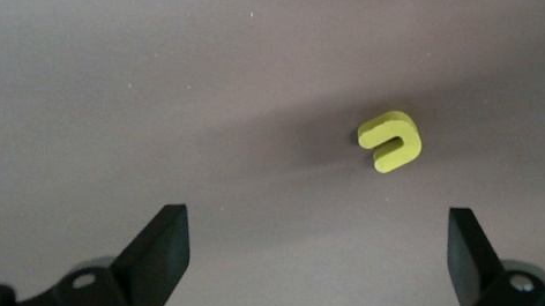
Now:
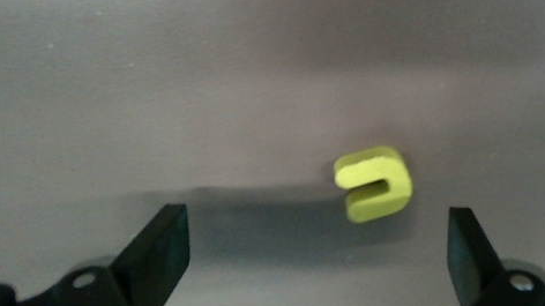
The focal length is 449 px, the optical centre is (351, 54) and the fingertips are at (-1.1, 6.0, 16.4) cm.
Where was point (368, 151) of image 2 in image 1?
[380, 117]
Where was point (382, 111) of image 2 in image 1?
[385, 84]
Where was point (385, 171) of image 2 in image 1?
[396, 130]
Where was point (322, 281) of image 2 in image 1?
[369, 220]
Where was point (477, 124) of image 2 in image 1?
[465, 78]
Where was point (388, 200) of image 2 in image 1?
[405, 152]
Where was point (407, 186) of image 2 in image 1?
[417, 138]
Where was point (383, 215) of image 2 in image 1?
[404, 163]
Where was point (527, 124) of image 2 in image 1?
[508, 70]
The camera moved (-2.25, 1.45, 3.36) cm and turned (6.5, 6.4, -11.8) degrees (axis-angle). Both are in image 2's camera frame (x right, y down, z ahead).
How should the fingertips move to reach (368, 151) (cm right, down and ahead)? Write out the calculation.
Same point in image 1: (380, 117)
Lens distortion: small
Corrected for the turn = (380, 117) rotated by (-6.5, -6.4, 11.8) degrees = (311, 169)
Shift in x = 311 − 368 = -57 px
Pixels from centre = 311 − 351 = -40 px
Depth = (focal length × move right − pixels from centre × move ahead) / shift = (449 × (-2.25) − (-40) × 3.36) / (-57) = (-1010.25 − (-134.4)) / (-57) = -875.85 / (-57) = 15.4 cm
Right of the camera = (x − centre x) × depth / focal length = (368 − 351) × 15.4 / 449 = 0.6 cm
Down from the camera = (y − centre y) × depth / focal length = (151 − 54) × 15.4 / 449 = 3.3 cm
From the fingertips = (right, down, depth) − fingertips = (0.6, 3.3, 15.4) − (-1.1, 6.0, 16.4) = (1.7, -2.7, -1.0) cm
Between the fingers? no
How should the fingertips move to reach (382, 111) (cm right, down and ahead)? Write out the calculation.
Same point in image 1: (385, 84)
Lens distortion: small
Corrected for the turn = (385, 84) rotated by (-6.5, -6.4, 11.8) degrees = (323, 137)
Shift in x = 323 − 382 = -59 px
Pixels from centre = 323 − 351 = -28 px
Depth = (focal length × move right − pixels from centre × move ahead) / shift = (449 × (-2.25) − (-28) × 3.36) / (-59) = (-1010.25 − (-94.08)) / (-59) = -916.17 / (-59) = 15.5 cm
Right of the camera = (x − centre x) × depth / focal length = (382 − 351) × 15.5 / 449 = 1.1 cm
Down from the camera = (y − centre y) × depth / focal length = (111 − 54) × 15.5 / 449 = 2.0 cm
From the fingertips = (right, down, depth) − fingertips = (1.1, 2.0, 15.5) − (-1.1, 6.0, 16.4) = (2.2, -4.0, -0.9) cm
Between the fingers? no
